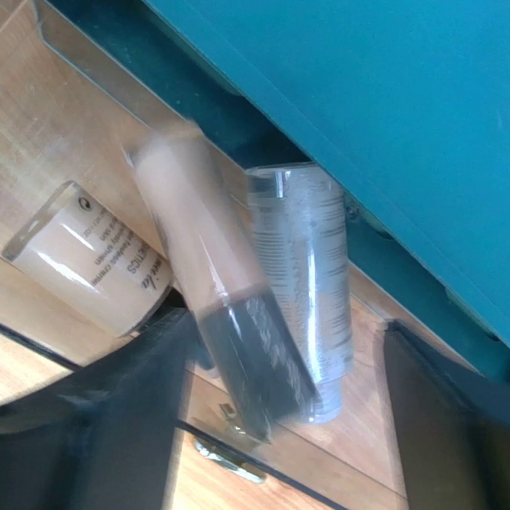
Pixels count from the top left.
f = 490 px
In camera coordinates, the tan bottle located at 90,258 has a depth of 16 centimetres.
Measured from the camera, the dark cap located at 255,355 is 15 centimetres away.
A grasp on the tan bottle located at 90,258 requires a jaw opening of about 3 centimetres.
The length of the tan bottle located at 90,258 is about 5 centimetres.
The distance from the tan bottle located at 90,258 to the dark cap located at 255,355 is 7 centimetres.
